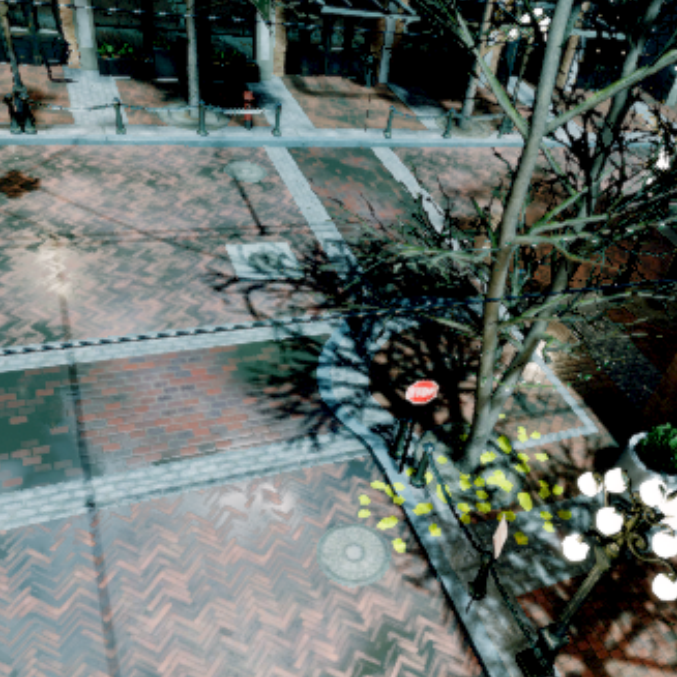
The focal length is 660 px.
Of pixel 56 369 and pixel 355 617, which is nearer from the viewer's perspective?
pixel 355 617

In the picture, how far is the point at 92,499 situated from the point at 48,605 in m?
1.61

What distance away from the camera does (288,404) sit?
11359 mm

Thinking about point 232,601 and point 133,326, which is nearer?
point 232,601

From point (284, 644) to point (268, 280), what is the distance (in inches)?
312

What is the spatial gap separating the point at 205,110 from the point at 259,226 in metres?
5.97

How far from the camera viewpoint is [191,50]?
60.6ft

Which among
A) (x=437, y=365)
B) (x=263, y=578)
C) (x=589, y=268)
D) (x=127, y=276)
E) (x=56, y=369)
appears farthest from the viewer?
(x=589, y=268)

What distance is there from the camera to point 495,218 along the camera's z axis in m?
17.7

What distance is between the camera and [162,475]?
9932 mm

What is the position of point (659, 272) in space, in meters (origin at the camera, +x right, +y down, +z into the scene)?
(8.37, -1.69, 16.60)

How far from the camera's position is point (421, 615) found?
27.8ft

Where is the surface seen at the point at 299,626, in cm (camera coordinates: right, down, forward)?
(-49, 370, 823)

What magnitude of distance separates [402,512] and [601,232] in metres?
5.46

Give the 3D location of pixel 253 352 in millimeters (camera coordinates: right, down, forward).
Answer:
(-1471, 327, 12308)

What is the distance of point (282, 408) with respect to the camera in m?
11.3

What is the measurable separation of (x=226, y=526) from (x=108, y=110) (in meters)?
13.7

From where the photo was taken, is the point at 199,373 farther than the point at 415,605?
Yes

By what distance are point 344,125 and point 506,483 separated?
1380cm

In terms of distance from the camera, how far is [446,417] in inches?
446

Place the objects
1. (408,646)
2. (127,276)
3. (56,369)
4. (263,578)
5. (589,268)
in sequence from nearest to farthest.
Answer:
1. (408,646)
2. (263,578)
3. (56,369)
4. (127,276)
5. (589,268)

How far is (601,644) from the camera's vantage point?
26.8 feet

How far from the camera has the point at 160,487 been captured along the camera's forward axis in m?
9.76
